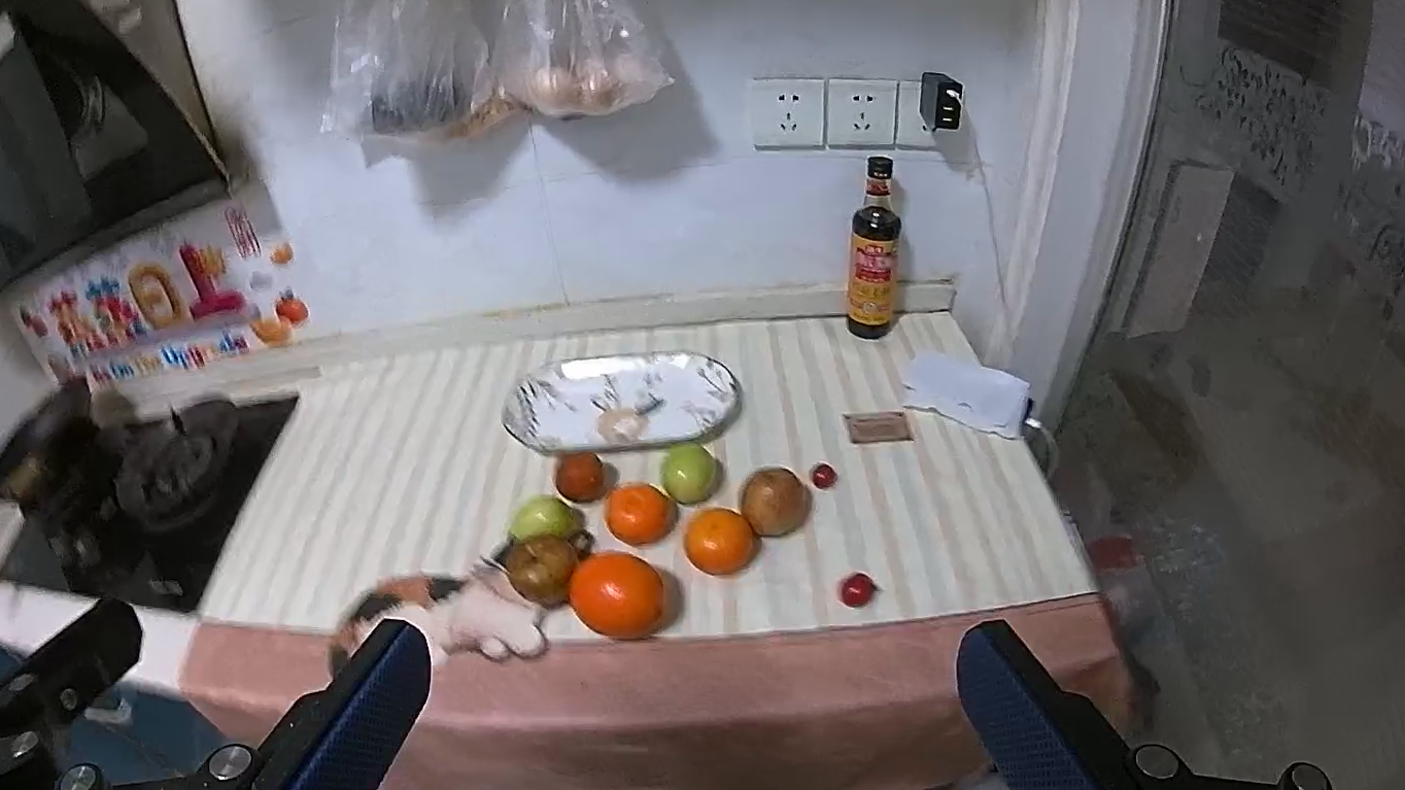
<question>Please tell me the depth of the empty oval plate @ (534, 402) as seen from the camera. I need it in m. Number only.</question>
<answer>0.765</answer>
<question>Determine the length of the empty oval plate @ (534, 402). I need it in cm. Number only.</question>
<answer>28.4</answer>
